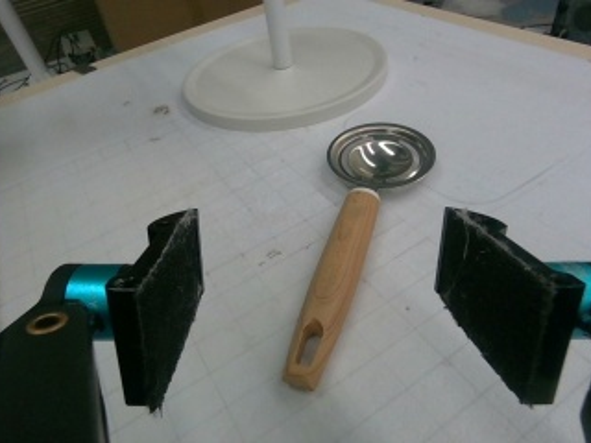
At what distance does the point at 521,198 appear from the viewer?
0.25m

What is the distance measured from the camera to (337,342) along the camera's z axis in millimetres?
194

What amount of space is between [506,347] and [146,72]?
1.634 ft

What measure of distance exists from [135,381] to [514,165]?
0.27 m

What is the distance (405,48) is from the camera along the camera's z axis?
0.43 meters

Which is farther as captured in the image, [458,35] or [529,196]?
[458,35]

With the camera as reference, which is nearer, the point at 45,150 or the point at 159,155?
the point at 159,155

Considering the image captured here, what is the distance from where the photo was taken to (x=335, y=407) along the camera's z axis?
173mm

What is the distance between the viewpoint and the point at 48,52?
2.11 metres

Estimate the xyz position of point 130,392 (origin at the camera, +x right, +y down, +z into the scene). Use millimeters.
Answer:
(-30, 31, 71)

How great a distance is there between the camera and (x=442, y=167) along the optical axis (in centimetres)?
27.9

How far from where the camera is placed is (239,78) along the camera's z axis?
40.1cm

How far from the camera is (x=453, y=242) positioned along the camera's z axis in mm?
98

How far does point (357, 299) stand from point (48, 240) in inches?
8.61

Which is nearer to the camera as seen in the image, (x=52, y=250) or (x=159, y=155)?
(x=52, y=250)

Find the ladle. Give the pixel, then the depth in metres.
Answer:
(348, 251), 0.210 metres

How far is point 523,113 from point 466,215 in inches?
10.54

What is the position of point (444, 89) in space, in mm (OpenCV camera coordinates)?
(129, -115, 354)
